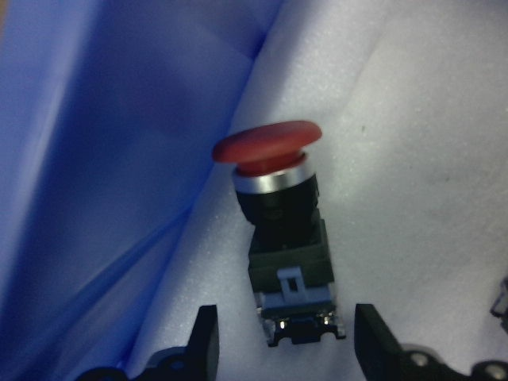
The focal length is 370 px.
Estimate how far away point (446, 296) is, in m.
0.161
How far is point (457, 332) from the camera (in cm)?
16.4
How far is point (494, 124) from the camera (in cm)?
14.2
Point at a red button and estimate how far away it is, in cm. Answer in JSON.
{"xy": [263, 150], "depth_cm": 11.7}
